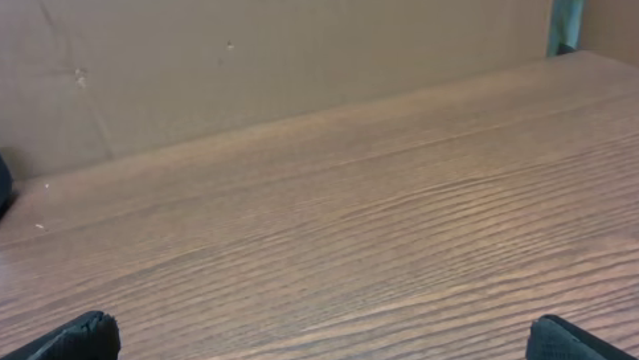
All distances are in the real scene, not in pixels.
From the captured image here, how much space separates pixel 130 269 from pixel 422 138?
13.43 inches

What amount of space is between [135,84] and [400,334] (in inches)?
18.16

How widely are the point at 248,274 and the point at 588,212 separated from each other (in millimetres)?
287

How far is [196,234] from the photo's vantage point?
41.4 cm

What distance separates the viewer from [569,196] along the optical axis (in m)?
0.374

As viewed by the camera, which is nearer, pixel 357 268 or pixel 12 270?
pixel 357 268

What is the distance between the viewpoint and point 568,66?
0.624 meters

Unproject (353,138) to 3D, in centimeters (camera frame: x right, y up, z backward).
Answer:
(4.3, 5.2, -53.5)

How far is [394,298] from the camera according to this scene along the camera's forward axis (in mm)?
308

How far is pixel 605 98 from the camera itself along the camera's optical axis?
52.0cm

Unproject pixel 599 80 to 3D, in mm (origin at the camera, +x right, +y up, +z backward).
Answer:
(378, 135, -567)

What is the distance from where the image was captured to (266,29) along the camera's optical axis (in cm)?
55.9

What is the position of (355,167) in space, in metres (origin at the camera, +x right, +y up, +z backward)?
(0.040, 0.014, -0.475)

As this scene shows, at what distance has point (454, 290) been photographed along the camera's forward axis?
306 mm

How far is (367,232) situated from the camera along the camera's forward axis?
1.238ft

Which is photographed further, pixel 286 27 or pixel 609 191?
pixel 286 27

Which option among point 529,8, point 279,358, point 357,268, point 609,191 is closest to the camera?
point 279,358

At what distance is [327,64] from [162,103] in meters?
0.231

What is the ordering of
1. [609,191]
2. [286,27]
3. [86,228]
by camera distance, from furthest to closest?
[286,27]
[86,228]
[609,191]

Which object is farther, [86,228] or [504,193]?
[86,228]

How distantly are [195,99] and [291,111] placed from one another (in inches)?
5.28

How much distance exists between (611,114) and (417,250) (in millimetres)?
322

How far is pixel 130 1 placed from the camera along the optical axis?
511 millimetres
